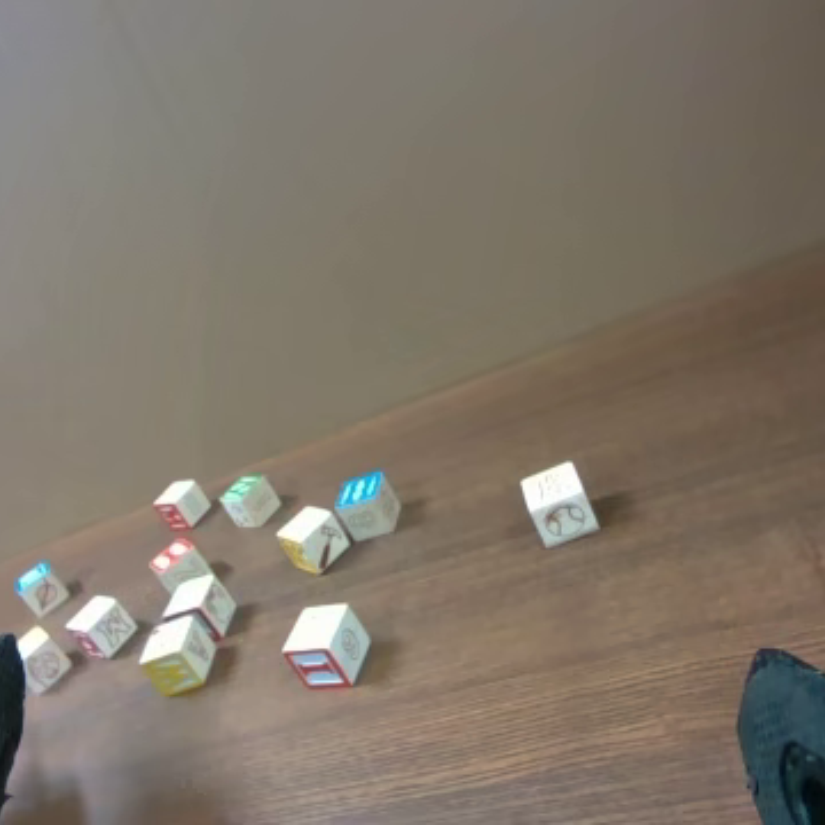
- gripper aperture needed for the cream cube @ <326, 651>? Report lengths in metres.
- Probably around 0.038 metres.
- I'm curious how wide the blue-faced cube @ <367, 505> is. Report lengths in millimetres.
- 35 millimetres
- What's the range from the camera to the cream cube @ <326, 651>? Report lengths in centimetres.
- Estimated at 36.5 centimetres.
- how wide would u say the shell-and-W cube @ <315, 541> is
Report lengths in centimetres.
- It measures about 3.8 centimetres.
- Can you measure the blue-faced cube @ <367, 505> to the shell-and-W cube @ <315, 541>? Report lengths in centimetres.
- About 4.1 centimetres.
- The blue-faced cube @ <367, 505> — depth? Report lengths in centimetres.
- Looks like 47.4 centimetres.
